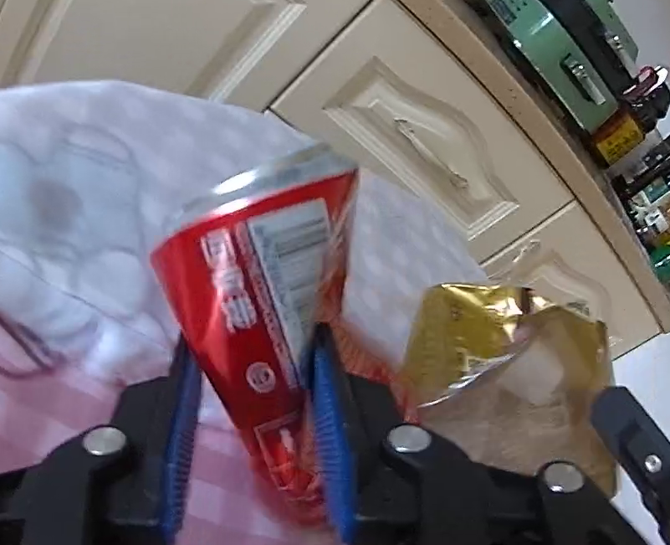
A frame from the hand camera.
Operator: How far into the scene is the spot at pixel (38, 194), counting from the camera?
(a) 23.9 centimeters
(b) 15.2 centimeters
Robot: b
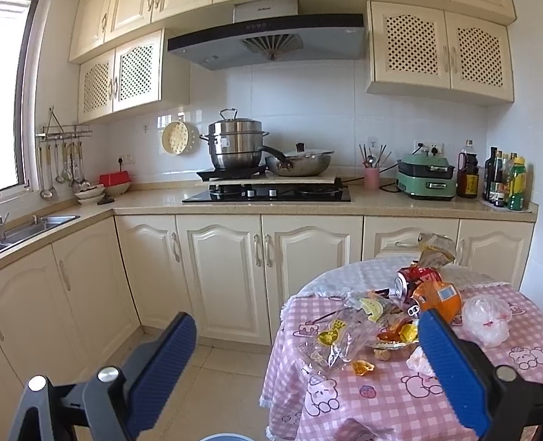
Operator: How far into the scene is the spot at pixel (151, 256), counting from the camera?
(a) 198.5 centimeters
(b) 93.9 centimeters
(c) 64.5 centimeters
(d) 136.5 centimeters
Robot: d
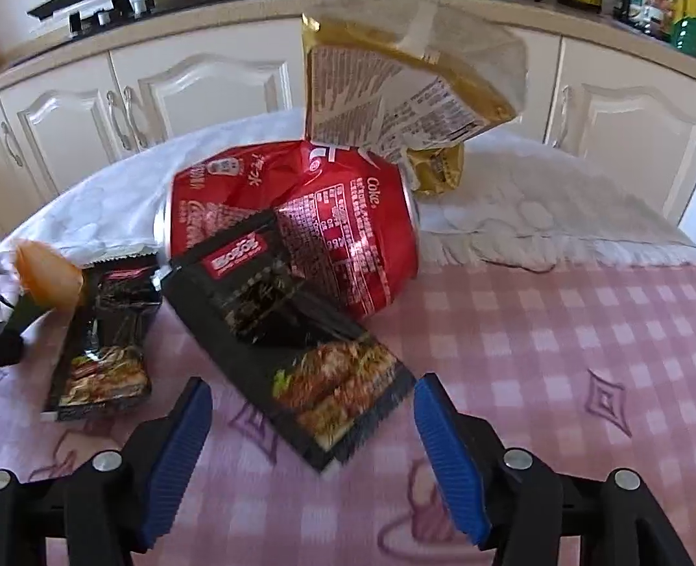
Operator: How far into the scene is the spot at pixel (468, 119), counting from the camera?
(a) 15.4 centimeters
(b) 7.2 centimeters
Robot: a
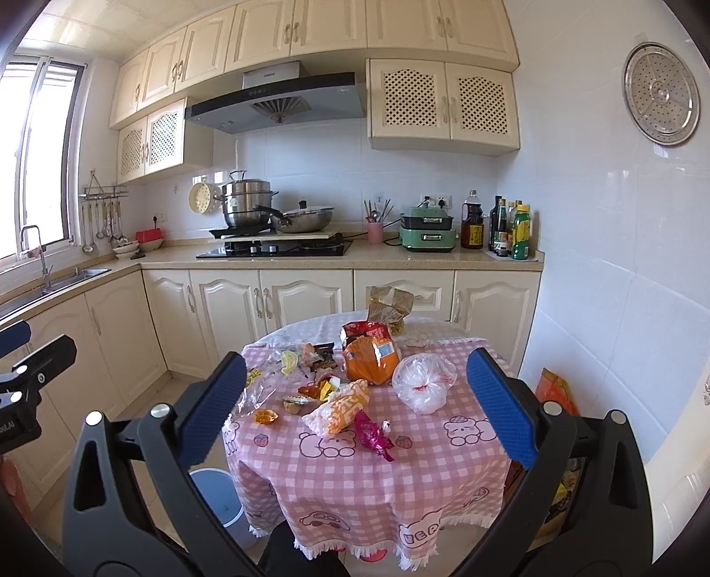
Operator: How far into the scene is the spot at pixel (224, 131), counting from the camera?
(a) 278.6 centimeters
(b) 143.2 centimeters
(c) 1053.3 centimeters
(d) 541.7 centimeters
Robot: b
